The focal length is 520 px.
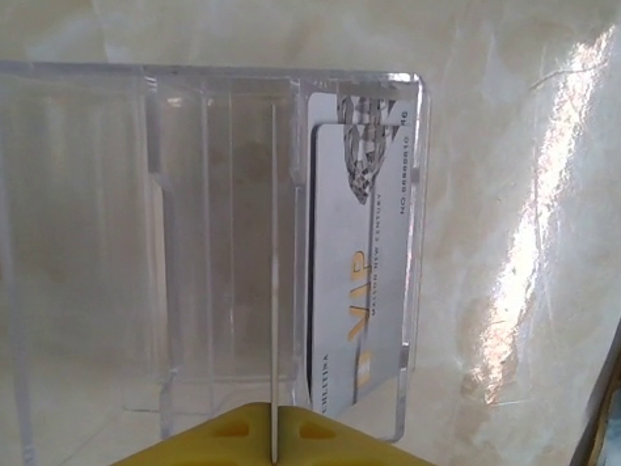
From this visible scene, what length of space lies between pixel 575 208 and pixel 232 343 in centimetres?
13.3

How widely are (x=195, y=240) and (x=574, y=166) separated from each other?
0.447ft

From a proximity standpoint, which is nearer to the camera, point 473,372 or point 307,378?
point 307,378

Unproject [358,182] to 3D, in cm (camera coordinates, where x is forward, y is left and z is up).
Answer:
(14.2, -1.3, 1.4)

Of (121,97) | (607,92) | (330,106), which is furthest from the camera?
(607,92)

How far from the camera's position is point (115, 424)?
18.6 centimetres

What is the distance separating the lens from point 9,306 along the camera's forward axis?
6.79 inches

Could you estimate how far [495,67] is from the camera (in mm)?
179

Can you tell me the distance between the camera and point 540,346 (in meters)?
0.202

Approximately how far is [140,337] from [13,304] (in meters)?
0.046

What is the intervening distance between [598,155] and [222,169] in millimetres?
133

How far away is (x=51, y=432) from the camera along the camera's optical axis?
18.3 centimetres

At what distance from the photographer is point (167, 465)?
0.222 ft

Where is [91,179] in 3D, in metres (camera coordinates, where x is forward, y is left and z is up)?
(0.168, 0.073, 0.018)

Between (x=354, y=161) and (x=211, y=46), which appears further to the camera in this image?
(x=211, y=46)

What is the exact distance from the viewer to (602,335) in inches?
8.04

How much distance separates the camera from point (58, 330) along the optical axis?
176mm

